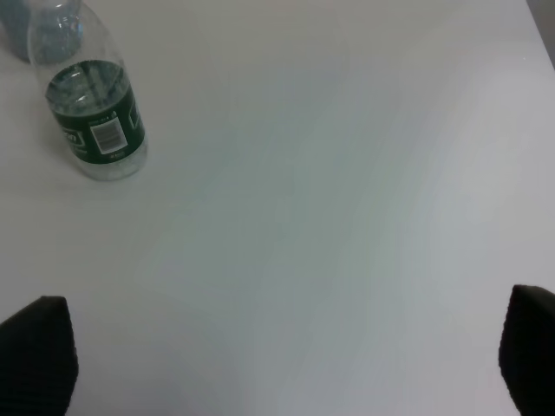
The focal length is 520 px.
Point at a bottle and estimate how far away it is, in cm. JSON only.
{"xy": [91, 113], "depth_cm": 34.4}
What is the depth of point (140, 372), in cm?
31.9
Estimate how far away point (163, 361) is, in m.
0.323
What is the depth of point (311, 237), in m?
0.377
